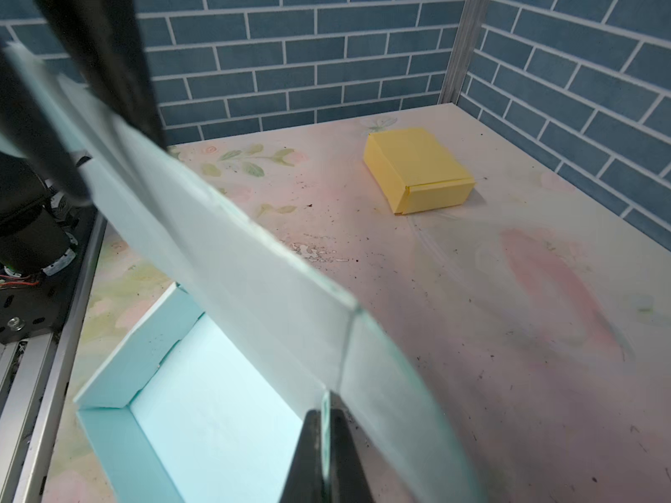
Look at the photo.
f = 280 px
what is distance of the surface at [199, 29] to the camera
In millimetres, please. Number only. 486
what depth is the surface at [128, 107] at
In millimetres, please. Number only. 68
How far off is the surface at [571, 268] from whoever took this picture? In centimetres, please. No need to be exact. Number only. 37
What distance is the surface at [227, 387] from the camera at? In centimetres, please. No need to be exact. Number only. 19
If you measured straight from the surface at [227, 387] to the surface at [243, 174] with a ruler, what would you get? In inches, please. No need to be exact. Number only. 14
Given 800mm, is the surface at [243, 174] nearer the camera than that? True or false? True
